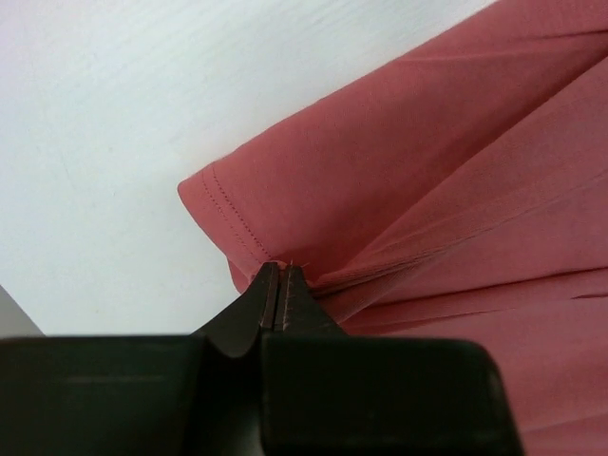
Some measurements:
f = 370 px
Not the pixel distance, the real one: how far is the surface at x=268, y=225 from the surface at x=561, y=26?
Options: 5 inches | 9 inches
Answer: 5 inches
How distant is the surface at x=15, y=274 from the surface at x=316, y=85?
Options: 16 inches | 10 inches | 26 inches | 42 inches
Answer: 10 inches
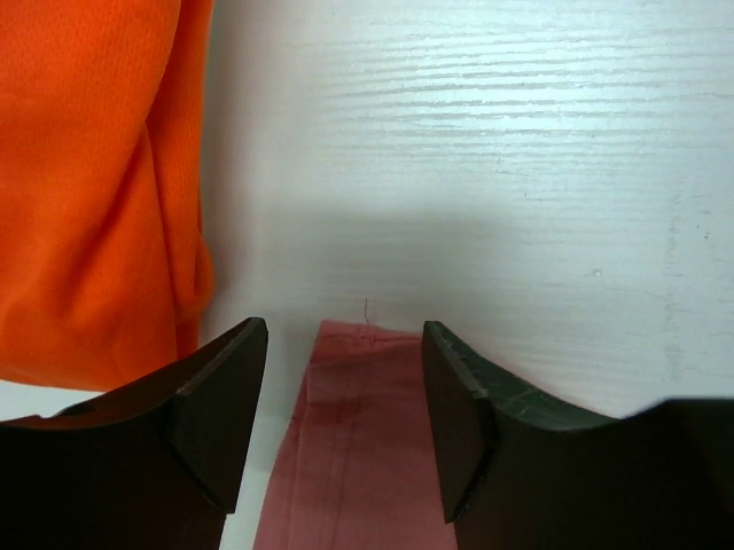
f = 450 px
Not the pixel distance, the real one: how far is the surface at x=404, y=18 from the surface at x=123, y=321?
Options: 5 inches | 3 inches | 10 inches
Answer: 5 inches
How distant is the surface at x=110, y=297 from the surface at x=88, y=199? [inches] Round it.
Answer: 1 inch
